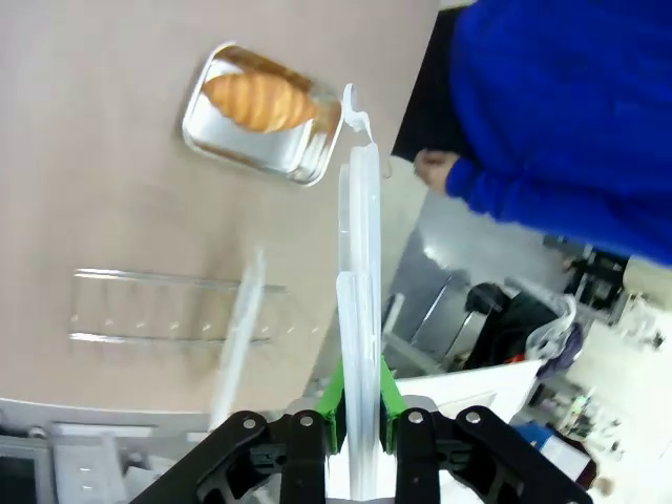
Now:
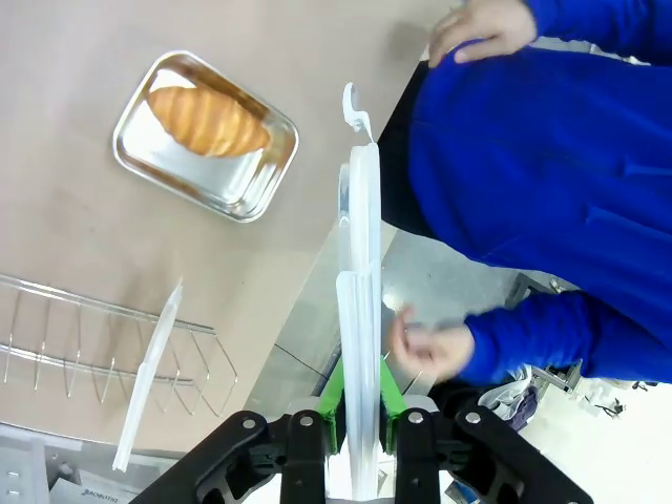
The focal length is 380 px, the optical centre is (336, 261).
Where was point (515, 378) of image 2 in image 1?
[558, 315]
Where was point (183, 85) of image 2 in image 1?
[234, 72]
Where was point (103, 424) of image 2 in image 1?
[192, 392]
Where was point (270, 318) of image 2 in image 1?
[335, 271]
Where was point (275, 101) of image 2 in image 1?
[316, 75]
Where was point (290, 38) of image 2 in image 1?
[320, 17]
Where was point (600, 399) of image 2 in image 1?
[643, 333]
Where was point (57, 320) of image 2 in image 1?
[143, 300]
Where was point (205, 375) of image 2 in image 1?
[282, 331]
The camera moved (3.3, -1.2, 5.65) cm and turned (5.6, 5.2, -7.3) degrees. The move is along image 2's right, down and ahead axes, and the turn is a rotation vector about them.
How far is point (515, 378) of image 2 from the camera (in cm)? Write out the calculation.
Match in image 1: (558, 315)
Lens distortion: too large to triangulate
Depth by eye: about 179.0 cm
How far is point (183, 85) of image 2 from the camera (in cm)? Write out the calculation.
Match in image 1: (234, 72)
Lens distortion: too large to triangulate
Depth by eye: about 35.7 cm
